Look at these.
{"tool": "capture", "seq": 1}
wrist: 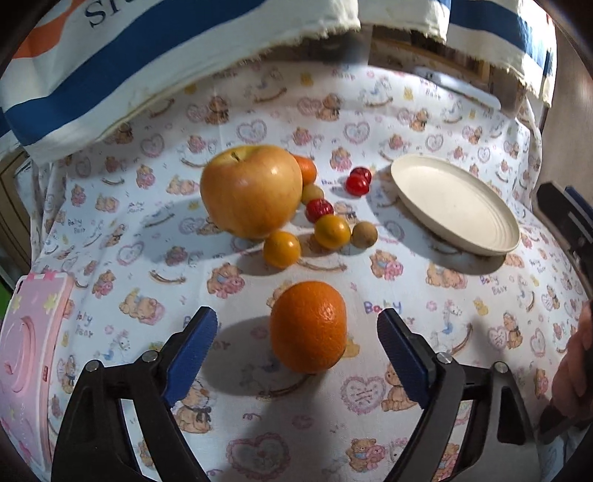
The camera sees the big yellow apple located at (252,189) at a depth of 14.6cm.
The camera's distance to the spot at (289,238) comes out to 16.6cm.
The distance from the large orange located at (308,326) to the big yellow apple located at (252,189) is 9.5cm.
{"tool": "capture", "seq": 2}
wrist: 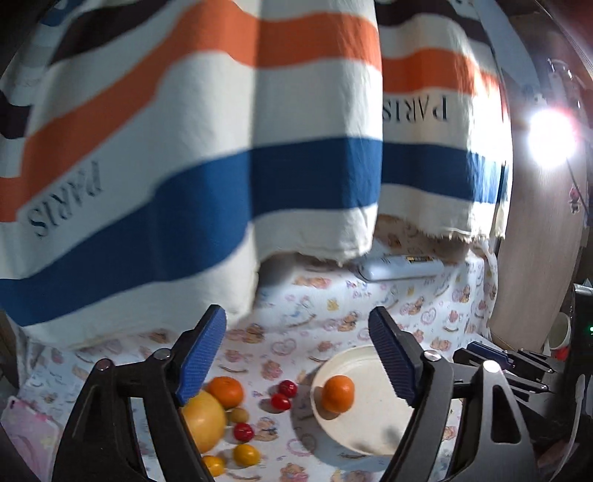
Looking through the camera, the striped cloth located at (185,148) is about 11.3cm away.
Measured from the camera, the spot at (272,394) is 26.5cm away.
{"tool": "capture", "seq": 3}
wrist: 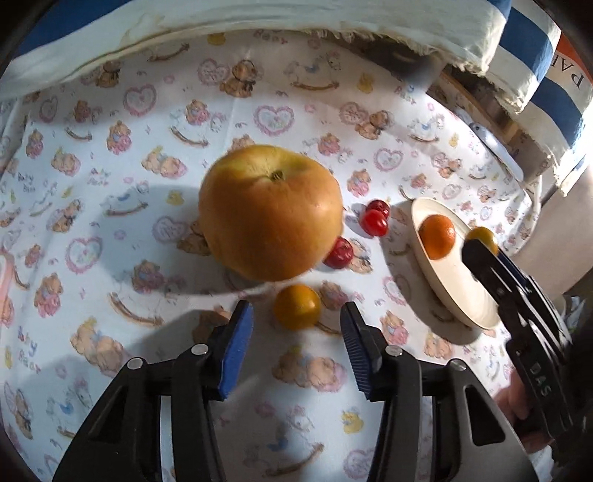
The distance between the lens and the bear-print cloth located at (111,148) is 15.2cm.
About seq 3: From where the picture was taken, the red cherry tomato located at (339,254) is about 16.8cm away.
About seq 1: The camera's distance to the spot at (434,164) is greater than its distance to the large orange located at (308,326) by 18.2cm.
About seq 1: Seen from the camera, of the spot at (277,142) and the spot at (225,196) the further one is the spot at (277,142).
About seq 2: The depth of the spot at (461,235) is 23.6cm.
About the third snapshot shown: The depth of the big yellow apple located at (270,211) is 9.4cm.
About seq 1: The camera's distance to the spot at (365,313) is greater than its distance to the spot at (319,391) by 3.6cm.
